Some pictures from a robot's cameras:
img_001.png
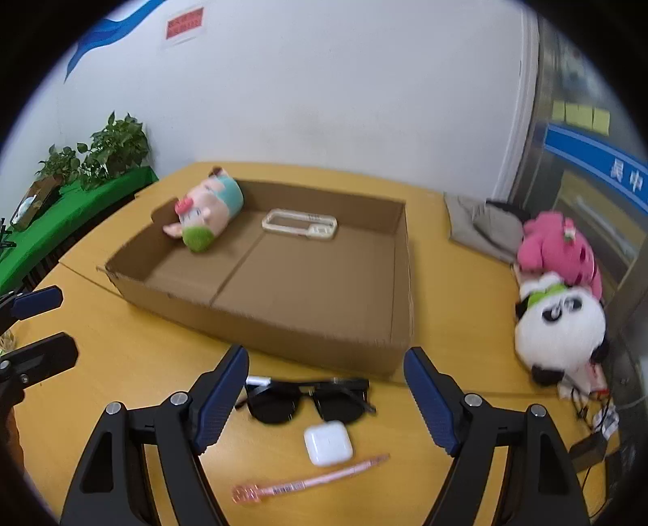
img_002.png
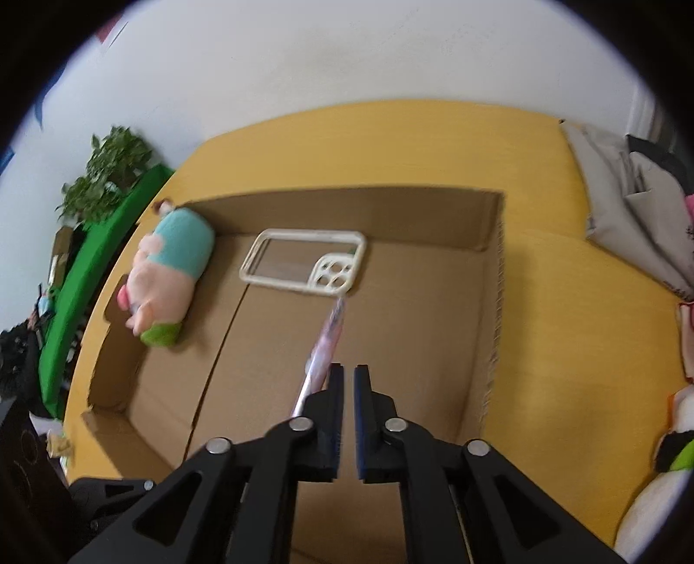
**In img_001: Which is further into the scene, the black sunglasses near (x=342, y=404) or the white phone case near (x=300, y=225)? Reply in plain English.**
The white phone case is further.

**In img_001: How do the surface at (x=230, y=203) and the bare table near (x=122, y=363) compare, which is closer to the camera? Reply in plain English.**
The bare table near (x=122, y=363) is the nearer one.

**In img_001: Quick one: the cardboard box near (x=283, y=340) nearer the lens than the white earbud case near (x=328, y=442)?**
No.

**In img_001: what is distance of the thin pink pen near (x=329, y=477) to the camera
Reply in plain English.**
It's roughly 186 millimetres from the lens.

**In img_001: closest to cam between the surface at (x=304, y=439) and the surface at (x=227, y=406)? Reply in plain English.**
The surface at (x=227, y=406), by the look of it.

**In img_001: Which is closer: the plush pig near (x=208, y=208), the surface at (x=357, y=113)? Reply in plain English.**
The plush pig near (x=208, y=208) is the nearer one.

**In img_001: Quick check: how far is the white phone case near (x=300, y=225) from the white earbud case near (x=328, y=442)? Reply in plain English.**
Roughly 422 millimetres in a straight line.

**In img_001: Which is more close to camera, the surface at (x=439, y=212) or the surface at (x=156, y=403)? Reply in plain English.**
The surface at (x=156, y=403), by the look of it.

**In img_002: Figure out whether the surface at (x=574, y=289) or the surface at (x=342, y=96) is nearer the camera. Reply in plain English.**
The surface at (x=574, y=289) is closer.

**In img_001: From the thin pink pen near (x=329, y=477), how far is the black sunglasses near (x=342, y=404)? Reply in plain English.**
Estimated: 85 millimetres.

